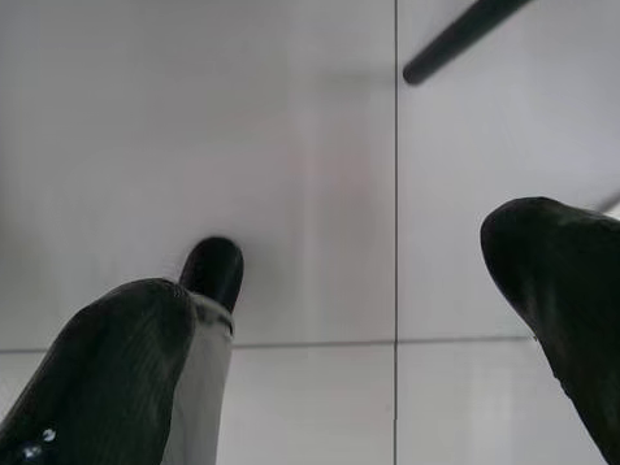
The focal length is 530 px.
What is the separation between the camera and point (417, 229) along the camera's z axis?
0.631 m

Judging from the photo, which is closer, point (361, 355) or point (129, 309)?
point (129, 309)

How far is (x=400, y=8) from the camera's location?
0.611 metres

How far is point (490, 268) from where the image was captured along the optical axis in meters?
0.100

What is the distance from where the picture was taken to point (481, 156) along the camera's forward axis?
2.116 feet

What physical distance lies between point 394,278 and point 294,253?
0.122 meters

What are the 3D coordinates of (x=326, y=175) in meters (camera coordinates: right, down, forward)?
(0.019, -0.066, 0.618)

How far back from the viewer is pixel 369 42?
2.021 ft

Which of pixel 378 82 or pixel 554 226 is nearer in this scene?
pixel 554 226

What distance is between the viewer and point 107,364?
0.230 ft

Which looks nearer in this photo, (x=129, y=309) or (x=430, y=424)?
(x=129, y=309)

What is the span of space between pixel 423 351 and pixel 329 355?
11.5cm

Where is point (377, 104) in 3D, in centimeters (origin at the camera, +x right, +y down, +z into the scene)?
(7.9, -15.1, 62.1)

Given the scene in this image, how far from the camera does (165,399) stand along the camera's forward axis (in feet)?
0.266

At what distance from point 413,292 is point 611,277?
1.875 ft

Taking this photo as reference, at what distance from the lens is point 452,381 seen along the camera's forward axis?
655 millimetres

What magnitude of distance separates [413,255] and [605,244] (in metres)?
0.561

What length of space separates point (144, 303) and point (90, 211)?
1.853ft

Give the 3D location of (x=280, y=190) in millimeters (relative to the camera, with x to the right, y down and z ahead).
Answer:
(-35, -49, 613)

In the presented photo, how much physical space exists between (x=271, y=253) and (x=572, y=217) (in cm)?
54.1

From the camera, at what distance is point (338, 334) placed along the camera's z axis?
2.061 feet
